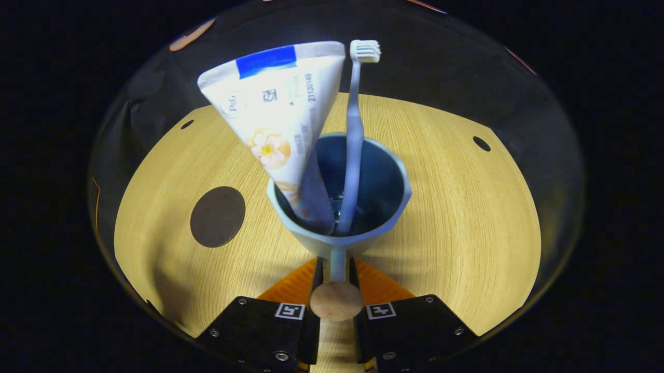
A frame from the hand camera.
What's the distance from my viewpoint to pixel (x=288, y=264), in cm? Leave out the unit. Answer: 13.4
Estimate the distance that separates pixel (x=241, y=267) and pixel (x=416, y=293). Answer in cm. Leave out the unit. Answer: 17.1
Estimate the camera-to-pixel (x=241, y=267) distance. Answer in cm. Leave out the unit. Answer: 13.0
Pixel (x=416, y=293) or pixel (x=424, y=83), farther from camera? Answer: pixel (x=424, y=83)
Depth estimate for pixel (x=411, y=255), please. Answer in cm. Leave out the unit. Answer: 13.4
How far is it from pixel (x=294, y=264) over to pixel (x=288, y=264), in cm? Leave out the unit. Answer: 0.6
